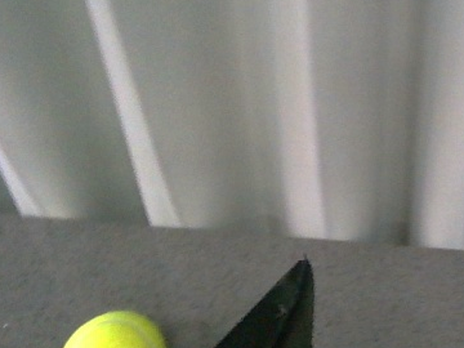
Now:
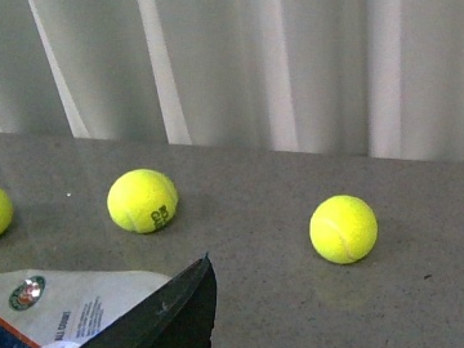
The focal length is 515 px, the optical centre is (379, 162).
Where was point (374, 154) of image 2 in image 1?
[425, 240]
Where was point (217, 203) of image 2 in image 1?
hidden
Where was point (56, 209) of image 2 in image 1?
out of view
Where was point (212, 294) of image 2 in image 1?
on the gripper
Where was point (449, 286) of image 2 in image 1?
out of view
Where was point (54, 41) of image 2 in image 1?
out of view
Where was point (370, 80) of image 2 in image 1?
[427, 152]
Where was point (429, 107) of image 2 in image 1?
out of view
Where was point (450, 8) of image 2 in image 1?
out of view
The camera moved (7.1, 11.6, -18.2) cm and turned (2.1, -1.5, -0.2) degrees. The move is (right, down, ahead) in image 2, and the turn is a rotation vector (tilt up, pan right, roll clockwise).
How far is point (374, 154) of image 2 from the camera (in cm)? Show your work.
Match in image 1: (425, 240)
Lens distortion: small
With the camera's turn undone = (425, 240) rotated by (-2.1, 1.5, 0.2) degrees = (439, 260)
Parallax in y = 260 - 154 = 106 px
Pixels from centre = 260 - 162 = 98 px
Depth = (focal length * move down - pixels from centre * move ahead) / parallax = (515 * 11.6 - 98 * (-18.2)) / 106 = (5974 - (-1783.6)) / 106 = 7757.6 / 106 = 73.2 cm
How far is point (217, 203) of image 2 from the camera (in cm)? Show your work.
Match in image 1: hidden, so can't triangulate
Estimated depth: about 61.4 cm
